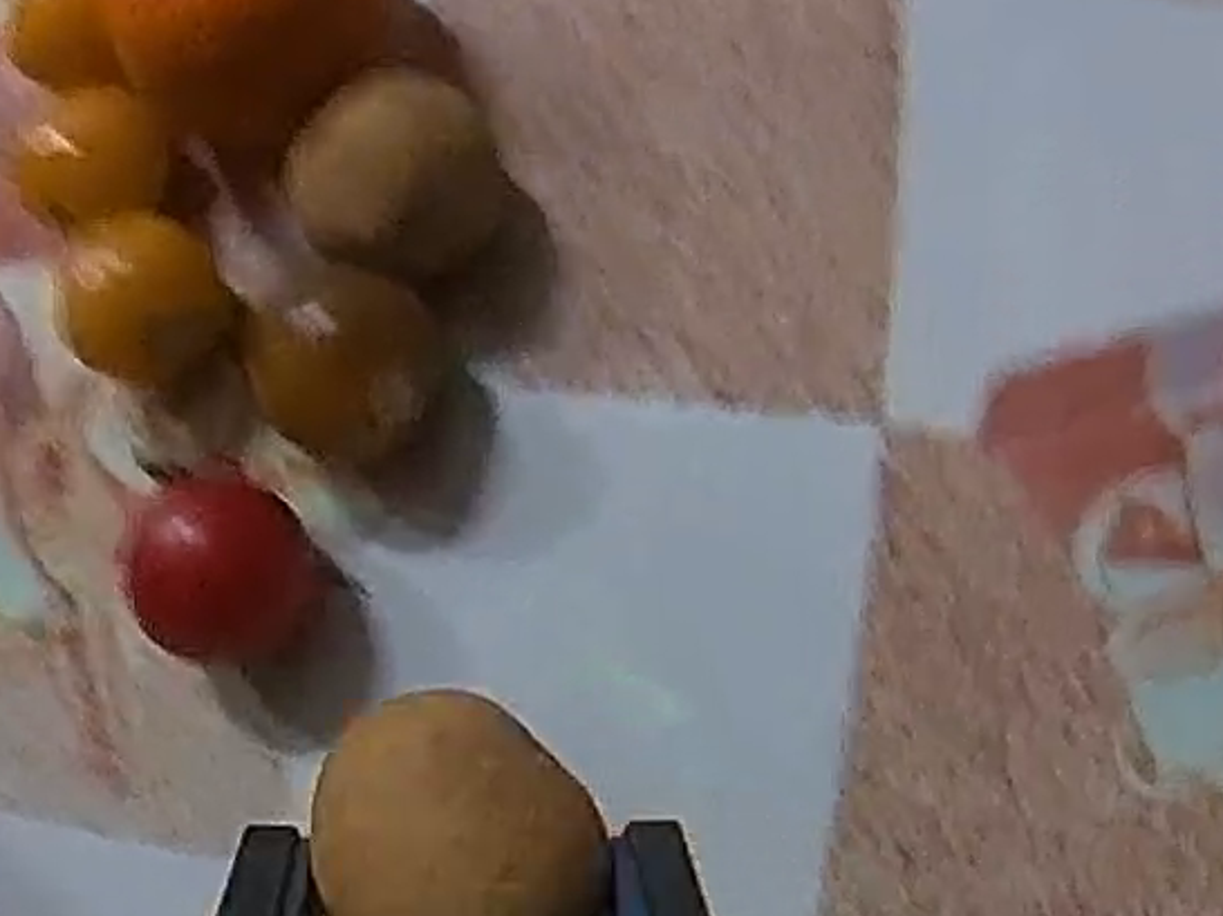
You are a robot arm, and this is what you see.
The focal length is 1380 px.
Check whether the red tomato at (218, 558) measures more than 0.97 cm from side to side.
yes
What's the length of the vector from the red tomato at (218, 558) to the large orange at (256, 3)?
6.5 cm
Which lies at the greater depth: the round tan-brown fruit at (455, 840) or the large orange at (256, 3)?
the large orange
